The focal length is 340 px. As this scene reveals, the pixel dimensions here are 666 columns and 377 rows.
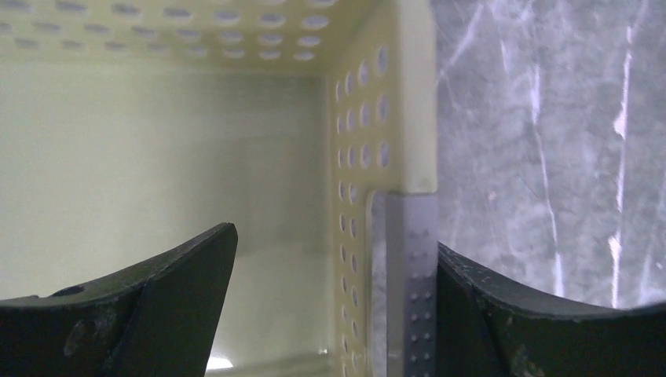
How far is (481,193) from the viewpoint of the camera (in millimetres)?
187

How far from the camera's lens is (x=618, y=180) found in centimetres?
19.9

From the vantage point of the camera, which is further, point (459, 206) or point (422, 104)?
point (459, 206)

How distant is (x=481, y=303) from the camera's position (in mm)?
73

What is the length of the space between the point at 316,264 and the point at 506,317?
0.122 meters

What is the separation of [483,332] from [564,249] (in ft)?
0.535

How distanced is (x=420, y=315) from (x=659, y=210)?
0.203 meters

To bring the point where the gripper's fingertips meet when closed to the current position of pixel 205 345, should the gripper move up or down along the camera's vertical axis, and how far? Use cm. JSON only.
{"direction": "down", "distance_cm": 3.6}

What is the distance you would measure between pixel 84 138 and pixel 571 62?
0.255 meters

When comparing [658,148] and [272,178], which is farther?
[658,148]

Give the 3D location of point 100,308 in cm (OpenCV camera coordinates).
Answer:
(-4.4, 2.2, 6.3)

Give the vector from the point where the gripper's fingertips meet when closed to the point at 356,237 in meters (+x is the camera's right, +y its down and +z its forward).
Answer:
(0.016, 0.002, -0.011)

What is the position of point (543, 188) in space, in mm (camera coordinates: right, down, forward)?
(121, -1, 192)

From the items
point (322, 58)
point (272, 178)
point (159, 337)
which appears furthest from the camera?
point (272, 178)

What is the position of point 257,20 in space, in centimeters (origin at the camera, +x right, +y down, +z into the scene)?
(-2.5, -5.8, 11.5)

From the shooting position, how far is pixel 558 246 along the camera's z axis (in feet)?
0.645

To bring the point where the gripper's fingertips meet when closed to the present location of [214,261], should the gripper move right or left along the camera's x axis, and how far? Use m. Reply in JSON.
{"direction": "left", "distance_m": 0.037}

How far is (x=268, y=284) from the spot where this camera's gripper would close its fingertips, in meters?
0.047

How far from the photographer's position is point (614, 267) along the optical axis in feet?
0.667

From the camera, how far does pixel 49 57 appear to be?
0.144 m

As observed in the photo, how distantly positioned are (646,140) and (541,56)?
0.279ft

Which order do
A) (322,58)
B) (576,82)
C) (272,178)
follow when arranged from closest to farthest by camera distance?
(322,58)
(272,178)
(576,82)

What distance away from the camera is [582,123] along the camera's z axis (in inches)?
7.56

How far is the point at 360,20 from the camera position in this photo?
11.5 cm

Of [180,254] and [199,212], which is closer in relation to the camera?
[180,254]

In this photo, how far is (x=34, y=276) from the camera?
0.516 ft

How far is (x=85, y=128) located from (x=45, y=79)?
2.6 cm
